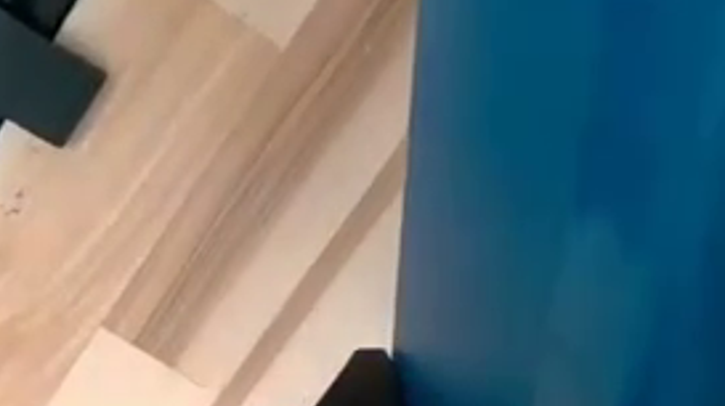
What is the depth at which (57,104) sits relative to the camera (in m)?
0.240

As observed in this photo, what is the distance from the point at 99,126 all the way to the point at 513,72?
0.651 ft

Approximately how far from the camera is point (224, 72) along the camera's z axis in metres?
0.246

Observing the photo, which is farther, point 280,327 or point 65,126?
point 280,327

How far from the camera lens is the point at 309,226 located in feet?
0.851

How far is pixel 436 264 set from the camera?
8.5cm

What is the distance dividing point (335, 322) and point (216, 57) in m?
0.088

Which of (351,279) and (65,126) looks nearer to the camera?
(65,126)

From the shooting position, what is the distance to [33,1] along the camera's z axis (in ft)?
0.774

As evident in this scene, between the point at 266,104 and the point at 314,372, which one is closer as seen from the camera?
the point at 266,104

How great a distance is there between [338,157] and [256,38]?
4.2cm

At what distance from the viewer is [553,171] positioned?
6.3 centimetres

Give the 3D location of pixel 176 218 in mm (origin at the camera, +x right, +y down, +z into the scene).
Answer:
(-56, 5, 255)

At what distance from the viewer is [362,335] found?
26.9cm

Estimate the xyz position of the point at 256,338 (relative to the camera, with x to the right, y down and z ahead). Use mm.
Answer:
(-33, 42, 266)

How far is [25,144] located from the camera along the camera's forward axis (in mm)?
245

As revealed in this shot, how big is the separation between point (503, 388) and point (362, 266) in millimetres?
196
